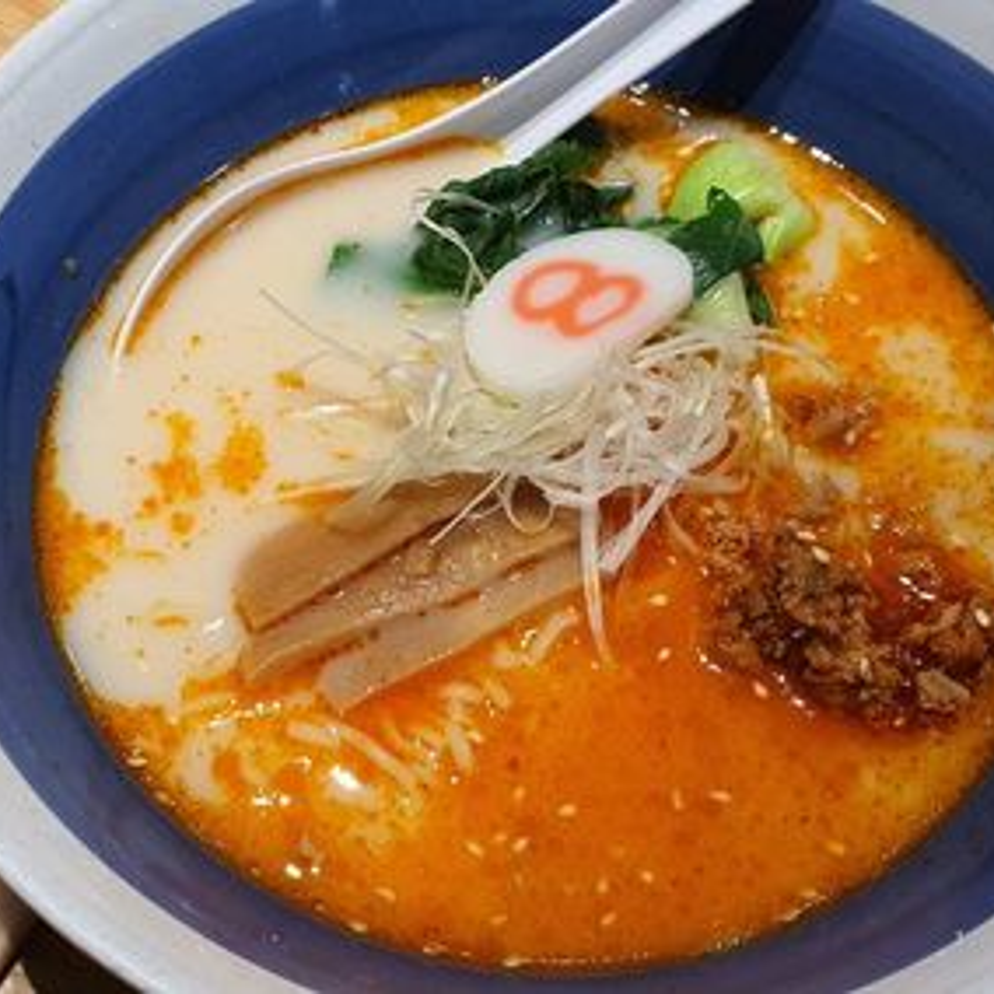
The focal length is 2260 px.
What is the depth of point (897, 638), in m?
0.326
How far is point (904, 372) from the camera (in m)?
0.352
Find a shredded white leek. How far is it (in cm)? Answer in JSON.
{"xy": [575, 432], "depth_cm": 33.9}
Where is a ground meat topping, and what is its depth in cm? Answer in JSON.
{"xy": [855, 617], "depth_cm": 32.3}
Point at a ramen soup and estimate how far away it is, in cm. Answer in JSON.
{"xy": [558, 537], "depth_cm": 33.7}
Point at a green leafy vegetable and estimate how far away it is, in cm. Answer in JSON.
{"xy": [512, 215], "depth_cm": 35.9}
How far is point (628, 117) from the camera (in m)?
0.374
